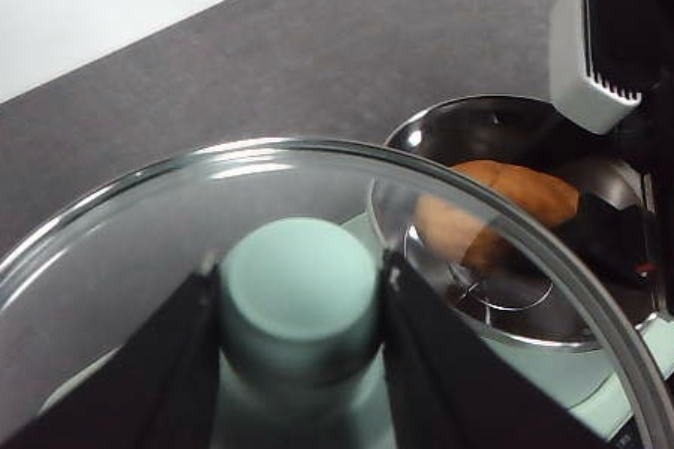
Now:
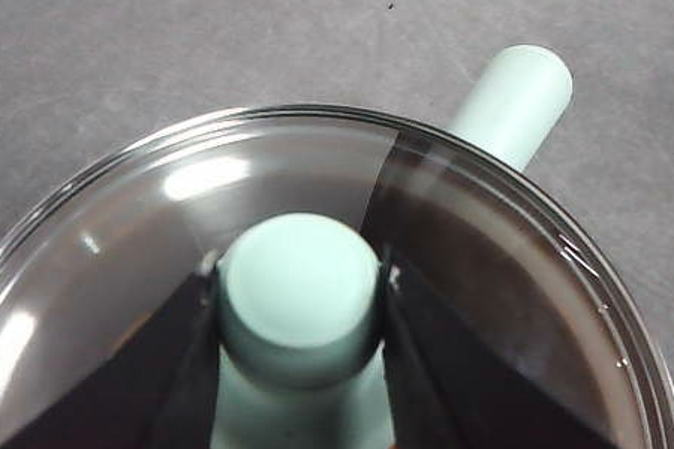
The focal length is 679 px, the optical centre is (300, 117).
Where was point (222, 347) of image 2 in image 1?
moved
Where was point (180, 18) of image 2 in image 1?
[428, 37]
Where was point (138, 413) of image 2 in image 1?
on the gripper
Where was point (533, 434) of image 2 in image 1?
on the gripper
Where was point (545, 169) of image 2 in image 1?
hidden
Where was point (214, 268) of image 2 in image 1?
on the gripper
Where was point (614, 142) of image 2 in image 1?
out of view
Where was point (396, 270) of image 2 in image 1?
on the gripper
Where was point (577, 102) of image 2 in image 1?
out of view
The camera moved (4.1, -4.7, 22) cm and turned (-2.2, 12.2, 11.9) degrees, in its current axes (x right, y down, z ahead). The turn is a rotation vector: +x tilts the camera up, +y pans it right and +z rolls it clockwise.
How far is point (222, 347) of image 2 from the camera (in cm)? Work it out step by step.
Same point in image 1: it moved, so can't triangulate
Depth by eye ~ 11.6 cm
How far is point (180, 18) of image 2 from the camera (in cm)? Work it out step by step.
Same point in image 1: (428, 37)
Lens distortion: small
Without the rotation = (428, 37) rotated by (2.2, -12.2, -11.9) degrees = (262, 2)
Parallax in x = 262 - 180 = 82 px
Pixels from centre = 262 - 300 = -38 px
Depth = (focal length * move right - pixels from centre * move ahead) / parallax = (679 * 4.1 - (-38) * 22) / 82 = (2783.9 - (-836)) / 82 = 3619.9 / 82 = 44.1 cm
